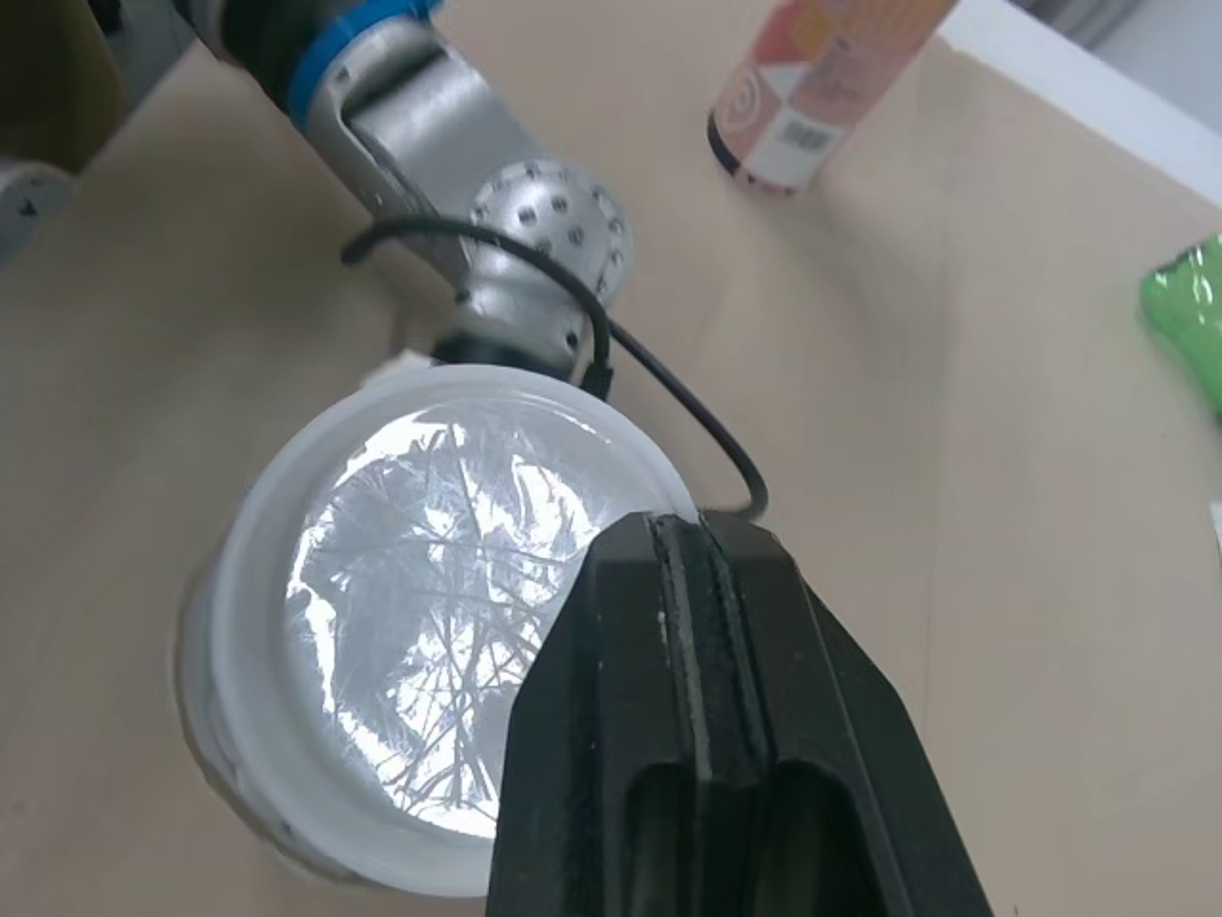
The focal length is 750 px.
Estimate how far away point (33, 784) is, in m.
0.193
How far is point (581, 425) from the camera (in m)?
0.109
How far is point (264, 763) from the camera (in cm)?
8.7
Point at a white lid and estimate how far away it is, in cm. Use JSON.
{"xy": [401, 562], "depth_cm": 10.2}
